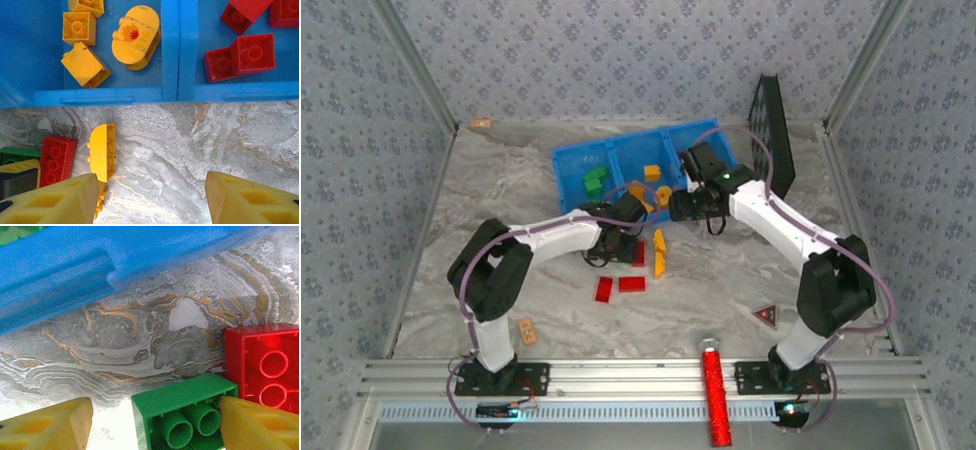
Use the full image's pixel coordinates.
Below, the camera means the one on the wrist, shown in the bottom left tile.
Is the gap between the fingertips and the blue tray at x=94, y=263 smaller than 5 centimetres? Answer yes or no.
No
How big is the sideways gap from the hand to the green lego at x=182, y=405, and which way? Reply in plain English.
Centering the tool tip on the green lego at x=182, y=405 calls for a sideways translation of 13 millimetres to the right.
